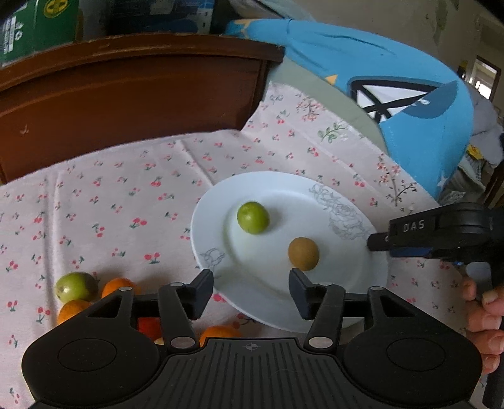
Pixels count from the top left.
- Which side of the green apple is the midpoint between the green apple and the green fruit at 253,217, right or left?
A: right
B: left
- A
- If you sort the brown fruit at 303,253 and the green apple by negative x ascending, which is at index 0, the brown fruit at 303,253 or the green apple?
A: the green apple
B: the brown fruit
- B
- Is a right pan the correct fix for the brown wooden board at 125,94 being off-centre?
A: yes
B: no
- B
